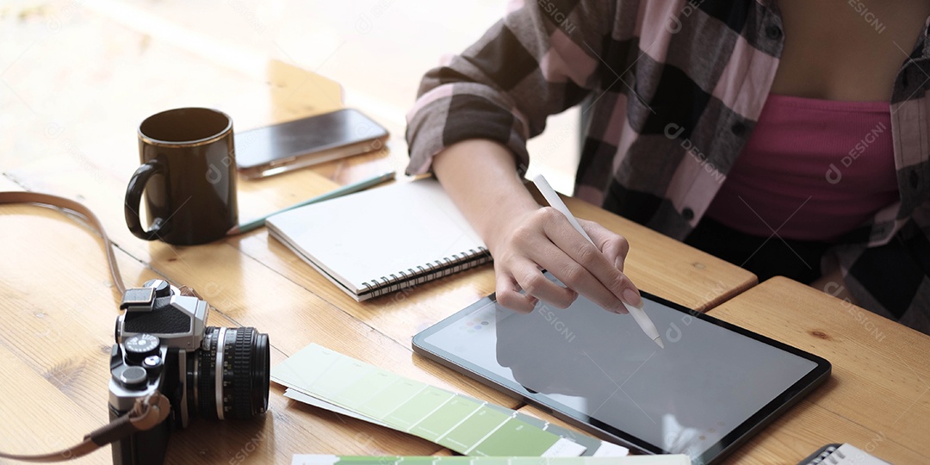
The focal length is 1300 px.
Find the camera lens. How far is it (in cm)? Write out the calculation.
Pixel: (232, 373)
Edge pixels: (226, 418), (238, 327)
Span in pixels = sqrt((238 - 226)**2 + (418 - 327)**2) = 92 px
Physical span ~ 5.5 cm
Depth = focal length * physical span / span in pixels = 1300 * 5.5 / 92 = 77.7 cm
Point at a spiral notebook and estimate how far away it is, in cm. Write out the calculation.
Pixel: (381, 237)
Edge pixels: (269, 233), (480, 239)
Span in pixels = sqrt((480 - 269)**2 + (239 - 233)**2) = 211 px
Physical span ~ 15.8 cm
Depth = focal length * physical span / span in pixels = 1300 * 15.8 / 211 = 97.3 cm
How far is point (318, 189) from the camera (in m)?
1.071
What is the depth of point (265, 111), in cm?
121.2
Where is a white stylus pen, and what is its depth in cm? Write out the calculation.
Pixel: (578, 227)
Edge pixels: (536, 175), (663, 348)
Span in pixels = sqrt((663 - 536)**2 + (348 - 175)**2) = 215 px
Physical span ~ 14.5 cm
Depth = focal length * physical span / span in pixels = 1300 * 14.5 / 215 = 87.7 cm
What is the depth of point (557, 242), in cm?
88.6
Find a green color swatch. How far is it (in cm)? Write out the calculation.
Pixel: (417, 406)
Edge pixels: (275, 367), (584, 450)
Span in pixels = sqrt((584 - 275)**2 + (450 - 367)**2) = 320 px
Physical span ~ 19.7 cm
Depth = focal length * physical span / span in pixels = 1300 * 19.7 / 320 = 80.0 cm
